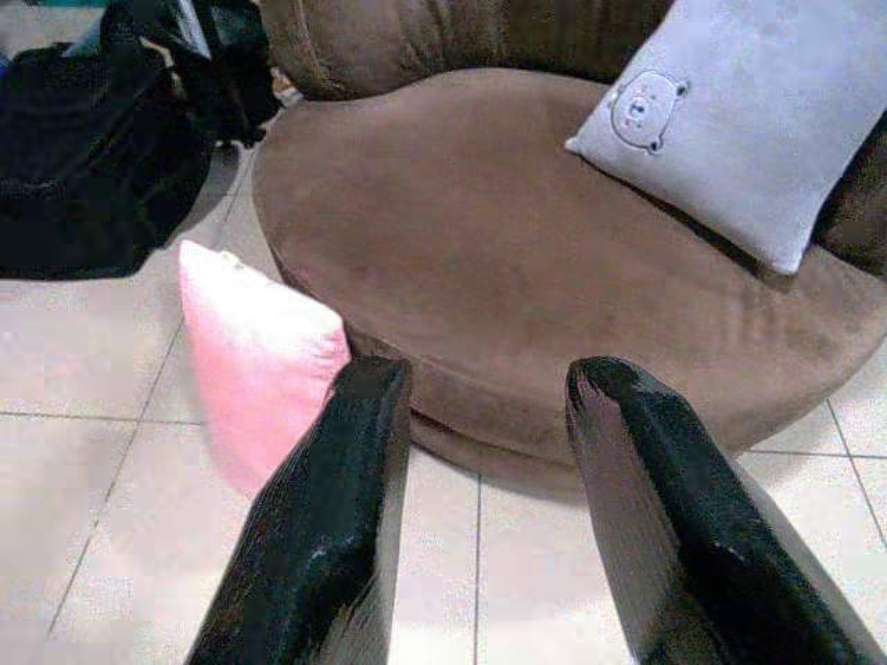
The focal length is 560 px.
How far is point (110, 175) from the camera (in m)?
1.003
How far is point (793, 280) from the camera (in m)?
0.555
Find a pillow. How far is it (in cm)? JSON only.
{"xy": [738, 117], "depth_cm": 50.4}
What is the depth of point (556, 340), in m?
0.529
